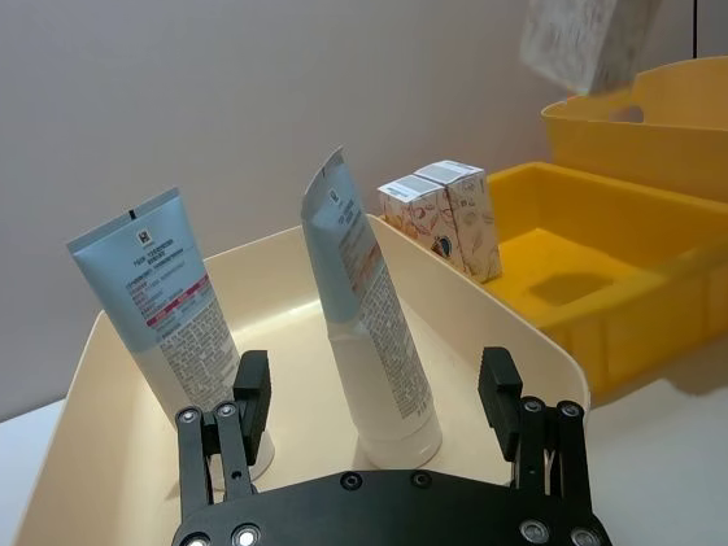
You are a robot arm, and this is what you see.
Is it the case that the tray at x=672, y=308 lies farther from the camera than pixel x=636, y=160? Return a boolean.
False
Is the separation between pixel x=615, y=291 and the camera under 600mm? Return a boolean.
True
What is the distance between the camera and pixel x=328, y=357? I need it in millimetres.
417mm
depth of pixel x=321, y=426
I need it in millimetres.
347mm
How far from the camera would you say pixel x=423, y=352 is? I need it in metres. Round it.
0.39m
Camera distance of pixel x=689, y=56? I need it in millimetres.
552mm
